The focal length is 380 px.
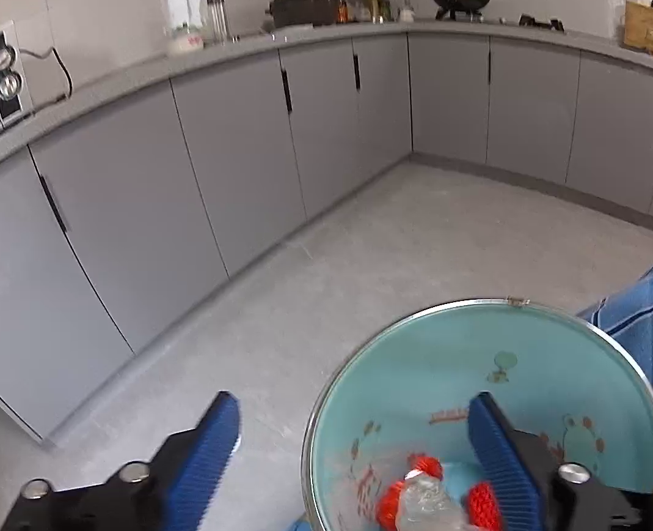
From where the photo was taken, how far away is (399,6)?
1970 mm

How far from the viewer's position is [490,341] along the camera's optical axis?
0.874 ft

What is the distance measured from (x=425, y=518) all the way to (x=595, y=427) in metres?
0.147

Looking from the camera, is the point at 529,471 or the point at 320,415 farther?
the point at 320,415

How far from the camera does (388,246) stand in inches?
54.60

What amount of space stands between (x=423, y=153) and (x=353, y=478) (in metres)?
1.893

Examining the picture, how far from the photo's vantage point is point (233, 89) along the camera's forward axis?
0.991 meters

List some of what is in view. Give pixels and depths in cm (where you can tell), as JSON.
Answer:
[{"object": "clear crumpled plastic wrapper", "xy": [429, 517]}, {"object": "light-blue bin", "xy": [487, 352], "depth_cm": 27.3}]

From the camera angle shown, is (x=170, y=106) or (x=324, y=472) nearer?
(x=324, y=472)

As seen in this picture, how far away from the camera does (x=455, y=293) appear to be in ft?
3.748

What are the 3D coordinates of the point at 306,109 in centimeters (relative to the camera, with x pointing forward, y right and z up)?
(125.1, -7.4, 54.8)

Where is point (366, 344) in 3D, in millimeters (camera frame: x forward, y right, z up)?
(237, 25, -51)

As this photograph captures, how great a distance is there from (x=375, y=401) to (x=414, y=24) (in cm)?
178.9

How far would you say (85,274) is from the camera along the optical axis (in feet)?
2.643

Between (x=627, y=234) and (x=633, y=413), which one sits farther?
(x=627, y=234)

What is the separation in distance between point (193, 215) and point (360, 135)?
0.835m

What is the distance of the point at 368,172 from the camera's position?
1.685 metres

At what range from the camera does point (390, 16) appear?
78.55 inches
